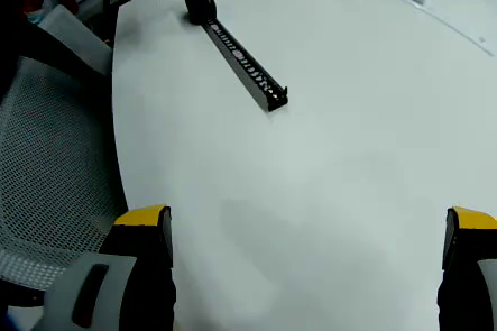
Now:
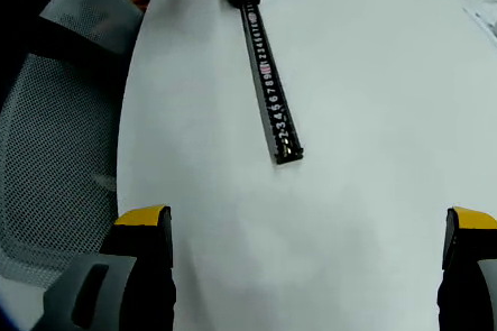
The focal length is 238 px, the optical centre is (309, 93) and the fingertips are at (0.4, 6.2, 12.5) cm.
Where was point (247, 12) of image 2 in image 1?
[209, 25]
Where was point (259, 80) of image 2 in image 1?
[236, 63]
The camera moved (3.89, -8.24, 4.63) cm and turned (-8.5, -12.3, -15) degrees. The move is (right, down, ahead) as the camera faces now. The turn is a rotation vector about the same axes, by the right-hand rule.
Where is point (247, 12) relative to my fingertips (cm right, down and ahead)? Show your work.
In image 1: (209, 25)
Lens distortion: too large to triangulate
Depth by eye ≈ 30.9 cm
Right of the camera ≈ -8.6 cm
Down from the camera ≈ -11.2 cm
From the fingertips = (right, down, depth) − fingertips = (-8.6, -11.2, 30.9) − (0.4, 6.2, 12.5) = (-9.0, -17.4, 18.4) cm
Between the fingers? no
